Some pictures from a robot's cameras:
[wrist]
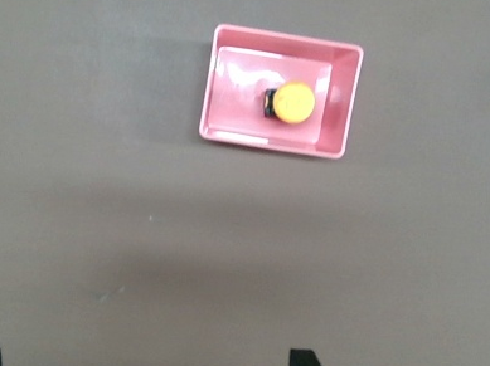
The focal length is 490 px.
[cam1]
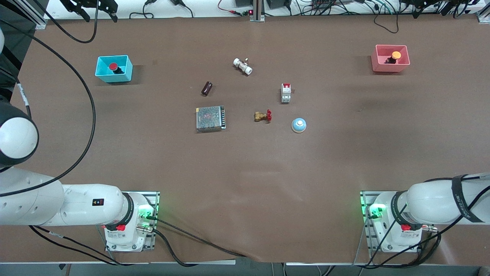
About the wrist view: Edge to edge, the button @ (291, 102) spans 41 millimetres.
